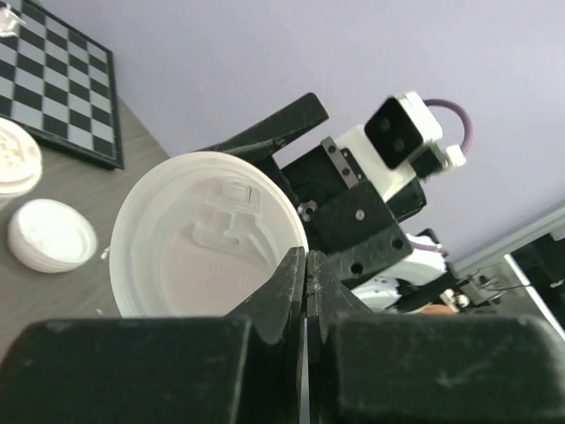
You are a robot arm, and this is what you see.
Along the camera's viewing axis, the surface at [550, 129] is 63.6 cm out.
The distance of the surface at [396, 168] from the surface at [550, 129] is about 54.6 cm.
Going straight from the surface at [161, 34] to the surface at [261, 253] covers 71.7 cm.
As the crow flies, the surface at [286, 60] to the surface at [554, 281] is 74.8 cm.
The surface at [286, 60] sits 70.4 cm from the camera.
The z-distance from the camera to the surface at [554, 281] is 80.2 cm.
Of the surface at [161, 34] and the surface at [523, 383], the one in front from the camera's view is the surface at [523, 383].
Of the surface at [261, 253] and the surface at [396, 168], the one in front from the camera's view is the surface at [261, 253].
